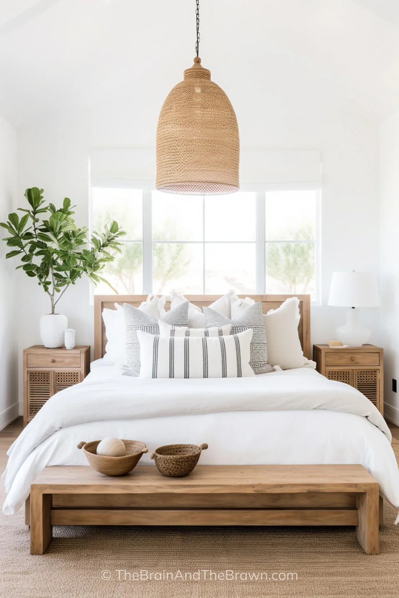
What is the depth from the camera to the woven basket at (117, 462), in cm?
229.3
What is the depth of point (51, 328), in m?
4.363
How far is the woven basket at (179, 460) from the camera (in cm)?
228.7
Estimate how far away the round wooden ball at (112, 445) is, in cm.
230.9
